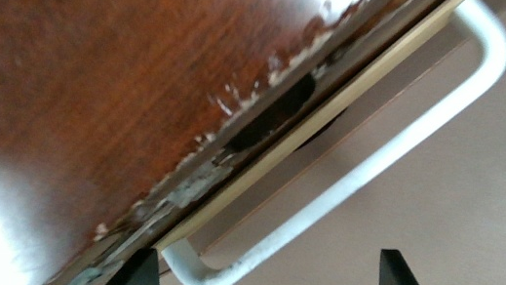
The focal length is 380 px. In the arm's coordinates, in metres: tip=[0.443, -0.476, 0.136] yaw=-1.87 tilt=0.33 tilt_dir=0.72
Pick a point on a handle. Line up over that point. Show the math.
Handle: at (204, 280)
Going straight down, the gripper lands at: (331, 217)
Offset right in the image ≈ -0.024 m
Offset up in the image ≈ -0.003 m
Image right, in the arm's axes = (cos(yaw), sin(yaw)) = (cos(-1.87), sin(-1.87)) = (-0.295, -0.956)
Image up, in the arm's axes = (-sin(yaw), cos(yaw)) = (0.956, -0.295)
Move = offset right × image right + offset up × image up = -0.024 × (-0.295, -0.956) + (-0.003) × (0.956, -0.295) = (0.004, 0.024) m
Target = tip + move = (0.443, -0.476) + (0.004, 0.024) = (0.447, -0.452) m
Distance to move = √(0.004² + 0.024²) = 0.024 m
Lined up before the move (within 0.02 m)? 0.024 ≥ 0.02, so no
